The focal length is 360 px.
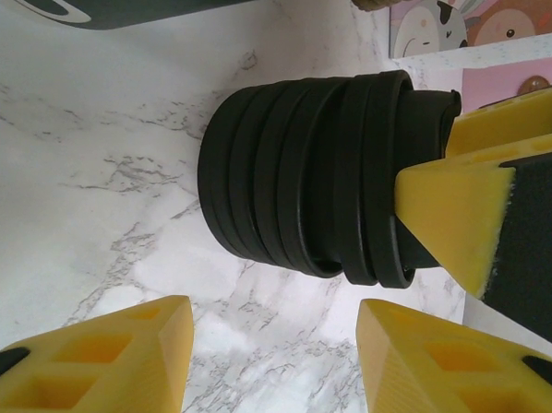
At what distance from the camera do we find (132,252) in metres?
0.14

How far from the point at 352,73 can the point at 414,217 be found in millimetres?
179

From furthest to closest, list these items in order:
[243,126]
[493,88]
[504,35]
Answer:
[493,88] > [504,35] > [243,126]

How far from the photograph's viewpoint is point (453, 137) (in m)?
0.17

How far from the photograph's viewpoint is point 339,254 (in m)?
0.13

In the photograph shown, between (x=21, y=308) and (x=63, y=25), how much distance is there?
0.09 metres

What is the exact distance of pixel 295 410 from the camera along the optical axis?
9.45 inches

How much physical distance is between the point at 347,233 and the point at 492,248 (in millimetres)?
46

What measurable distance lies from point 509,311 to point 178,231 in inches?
4.61

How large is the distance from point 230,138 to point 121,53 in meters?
0.05

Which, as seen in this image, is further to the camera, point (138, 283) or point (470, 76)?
point (470, 76)

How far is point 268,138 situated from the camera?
135 mm

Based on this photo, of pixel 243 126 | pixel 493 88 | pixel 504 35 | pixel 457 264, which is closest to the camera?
pixel 457 264

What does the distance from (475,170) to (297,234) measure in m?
0.06

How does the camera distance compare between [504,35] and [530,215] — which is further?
[504,35]

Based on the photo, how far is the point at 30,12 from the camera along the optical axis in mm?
100

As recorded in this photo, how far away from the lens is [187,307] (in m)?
0.09

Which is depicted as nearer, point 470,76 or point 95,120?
point 95,120

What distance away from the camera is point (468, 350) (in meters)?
0.07

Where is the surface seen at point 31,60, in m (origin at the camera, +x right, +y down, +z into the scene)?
(-0.072, -0.043, 0.104)

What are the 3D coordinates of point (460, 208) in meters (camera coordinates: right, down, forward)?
(0.046, 0.001, 0.089)

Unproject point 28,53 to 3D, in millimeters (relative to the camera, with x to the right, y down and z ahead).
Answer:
(-72, -45, 103)

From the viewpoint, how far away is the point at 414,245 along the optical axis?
121mm
